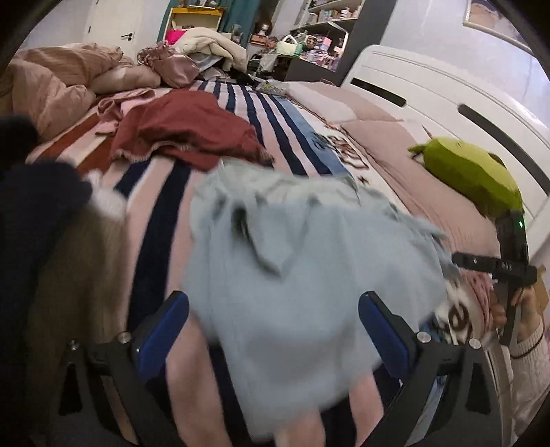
Input: Which is closer to the camera if you compare the spot at pixel <344, 197> and the light blue garment at <303, 275>? Not visible? Then just say "not visible".
Output: light blue garment at <303, 275>
Input: farther from camera: the bed at <275, 113> or the spot at pixel <348, 392>? Not visible? Then just say "not visible".
Output: bed at <275, 113>
